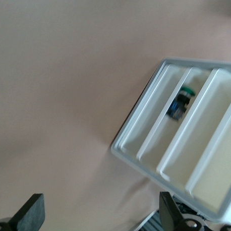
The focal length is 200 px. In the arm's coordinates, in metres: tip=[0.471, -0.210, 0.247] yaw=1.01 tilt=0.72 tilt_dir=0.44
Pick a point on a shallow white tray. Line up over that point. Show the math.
Shallow white tray: pixel (164, 113)
Where the gripper would land: (25, 109)
Error right in the image ≈ 0.277 m
Error up in the image ≈ -0.052 m
Image right, in the arm's axes = (cos(yaw), sin(yaw)) = (cos(1.01), sin(1.01)) = (0.532, 0.847)
Image up, in the arm's axes = (-sin(yaw), cos(yaw)) = (-0.847, 0.532)
Move = error right * image right + error up * image up = 0.277 * (0.532, 0.847) + (-0.052) * (-0.847, 0.532) = (0.191, 0.207) m
Target = tip + move = (0.471, -0.210) + (0.191, 0.207) = (0.662, -0.003) m
Length of the move = sqrt(0.191^2 + 0.207^2) = 0.282 m
Lined up already (within 0.02 m)? 0.282 >= 0.02, so no
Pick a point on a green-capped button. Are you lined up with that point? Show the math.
Green-capped button: pixel (180, 103)
Where the gripper would land: (25, 109)
Error right in the image ≈ 0.307 m
Error up in the image ≈ -0.028 m (measured in the arm's xy plane; from this camera angle, the point appears above the landing spot)
Image right, in the arm's axes = (cos(yaw), sin(yaw)) = (cos(1.01), sin(1.01)) = (0.532, 0.847)
Image up, in the arm's axes = (-sin(yaw), cos(yaw)) = (-0.847, 0.532)
Move = error right * image right + error up * image up = 0.307 * (0.532, 0.847) + (-0.028) * (-0.847, 0.532) = (0.187, 0.245) m
Target = tip + move = (0.471, -0.210) + (0.187, 0.245) = (0.658, 0.035) m
Length of the move = sqrt(0.187^2 + 0.245^2) = 0.308 m
Lined up (within 0.02 m)? 0.308 >= 0.02, so no
